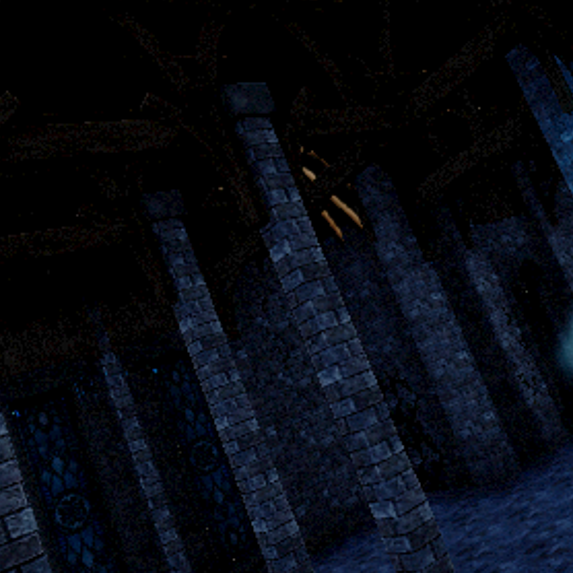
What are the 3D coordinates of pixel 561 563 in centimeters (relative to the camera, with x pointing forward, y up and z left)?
(883, -377, -376)

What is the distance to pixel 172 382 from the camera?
15.4 m

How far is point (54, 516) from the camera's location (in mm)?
13288

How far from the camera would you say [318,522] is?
15.6m

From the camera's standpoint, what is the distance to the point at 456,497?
15.0 meters

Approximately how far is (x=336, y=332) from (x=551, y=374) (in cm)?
1125

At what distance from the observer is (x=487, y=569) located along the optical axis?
9.76 meters

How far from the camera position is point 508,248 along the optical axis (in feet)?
58.7

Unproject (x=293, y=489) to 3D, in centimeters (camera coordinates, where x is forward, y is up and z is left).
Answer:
(1546, -474, -21)

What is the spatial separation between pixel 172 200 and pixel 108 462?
6173 millimetres

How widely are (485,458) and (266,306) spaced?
21.0ft

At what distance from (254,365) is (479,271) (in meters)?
6.13

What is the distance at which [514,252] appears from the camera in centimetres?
1798

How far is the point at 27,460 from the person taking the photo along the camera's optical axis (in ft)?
43.9

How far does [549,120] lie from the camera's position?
11743 millimetres

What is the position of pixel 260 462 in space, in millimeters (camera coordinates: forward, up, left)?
(10082, -2678, 364)

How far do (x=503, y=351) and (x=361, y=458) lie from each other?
9.47 metres
